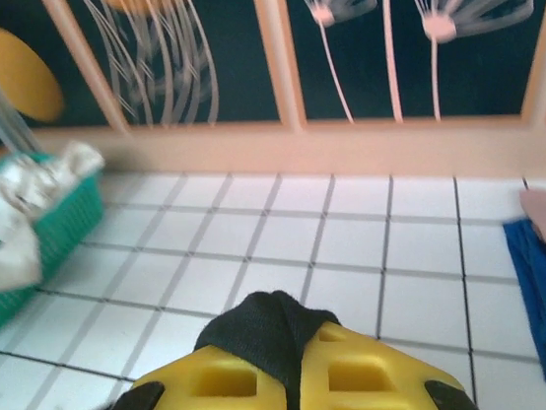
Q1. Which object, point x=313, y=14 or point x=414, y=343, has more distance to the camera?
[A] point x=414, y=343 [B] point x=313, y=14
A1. B

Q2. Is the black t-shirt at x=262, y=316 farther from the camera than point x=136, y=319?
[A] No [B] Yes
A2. A

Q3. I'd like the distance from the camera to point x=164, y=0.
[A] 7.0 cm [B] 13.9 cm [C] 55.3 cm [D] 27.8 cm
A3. C

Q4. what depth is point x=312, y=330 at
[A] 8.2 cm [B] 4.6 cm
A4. A

